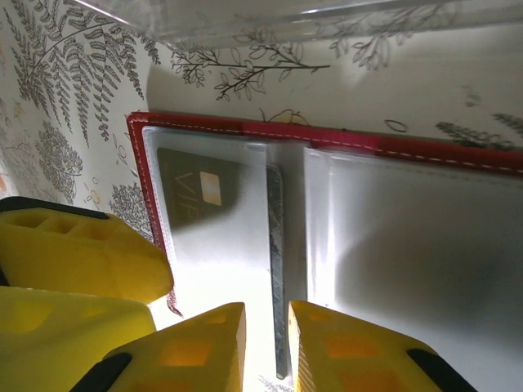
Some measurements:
Does forward motion of 1.6 centimetres put the gripper's fingertips on the far side of the point level with the chip at (x=211, y=189)? Yes or no?
=> no
So if the chip at (x=211, y=189) were to go to where the thin dark strip at (x=276, y=269) is, what's that move in the camera's left/right, up/down and forward/back? [cm] A rough figure will do.
=> 2 to the right, 3 down and 0 back
